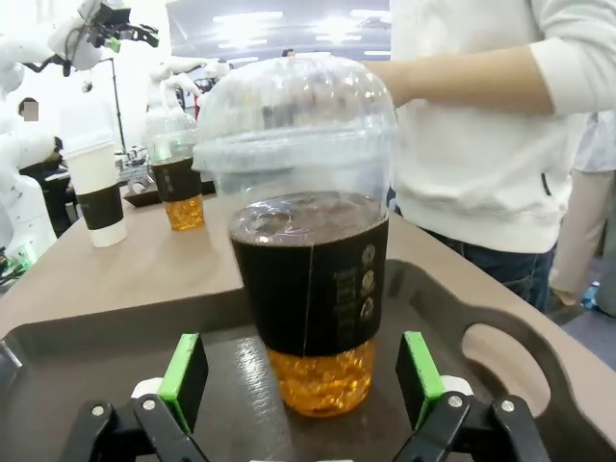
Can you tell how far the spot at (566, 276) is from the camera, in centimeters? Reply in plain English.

The depth of the spot at (566, 276) is 143.8 cm.

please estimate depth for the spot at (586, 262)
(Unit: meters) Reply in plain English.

The camera sees the spot at (586, 262) at a depth of 1.355 m.

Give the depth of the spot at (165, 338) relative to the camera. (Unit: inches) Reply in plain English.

From the lens, the spot at (165, 338) is about 10.3 in away.

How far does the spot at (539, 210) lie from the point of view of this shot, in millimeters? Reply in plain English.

In this image, the depth of the spot at (539, 210) is roughly 387 mm.

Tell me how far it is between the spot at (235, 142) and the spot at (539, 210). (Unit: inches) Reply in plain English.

From the spot at (235, 142) to the spot at (539, 210) it is 16.7 in.

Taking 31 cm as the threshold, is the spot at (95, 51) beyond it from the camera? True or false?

true

